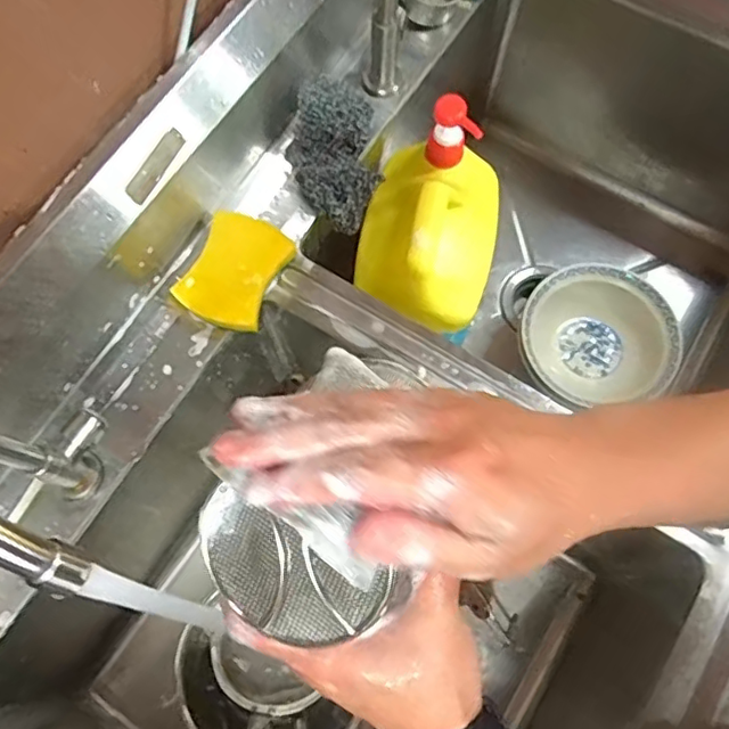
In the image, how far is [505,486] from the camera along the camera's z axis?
252mm

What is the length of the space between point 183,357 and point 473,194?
32.8 cm

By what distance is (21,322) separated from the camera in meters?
0.480

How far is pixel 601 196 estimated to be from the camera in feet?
2.987

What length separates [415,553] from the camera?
25.2cm

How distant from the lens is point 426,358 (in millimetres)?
574

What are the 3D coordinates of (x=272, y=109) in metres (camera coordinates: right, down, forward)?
(-0.090, -0.250, 0.638)

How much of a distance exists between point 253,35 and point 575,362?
52.6 cm

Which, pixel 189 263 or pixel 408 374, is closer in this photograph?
pixel 408 374

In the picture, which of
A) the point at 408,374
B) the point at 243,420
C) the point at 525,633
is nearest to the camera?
the point at 243,420

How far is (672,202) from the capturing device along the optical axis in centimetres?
90.2

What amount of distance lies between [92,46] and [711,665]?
651 millimetres

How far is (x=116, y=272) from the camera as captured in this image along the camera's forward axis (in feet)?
1.764

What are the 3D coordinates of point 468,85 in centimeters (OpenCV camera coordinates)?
(14.7, -39.4, 92.0)

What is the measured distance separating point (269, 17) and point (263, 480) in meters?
0.455

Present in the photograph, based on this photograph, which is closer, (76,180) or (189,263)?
(76,180)

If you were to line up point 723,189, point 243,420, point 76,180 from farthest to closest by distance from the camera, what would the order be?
point 723,189 > point 76,180 > point 243,420

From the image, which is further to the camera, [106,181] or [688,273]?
[688,273]

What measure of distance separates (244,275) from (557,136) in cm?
56.7

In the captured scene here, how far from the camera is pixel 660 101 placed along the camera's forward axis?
2.604 feet

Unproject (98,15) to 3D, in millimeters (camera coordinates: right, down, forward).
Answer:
(-192, -251, 469)

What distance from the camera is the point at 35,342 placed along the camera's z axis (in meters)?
0.497

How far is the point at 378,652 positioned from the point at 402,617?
0.019 m
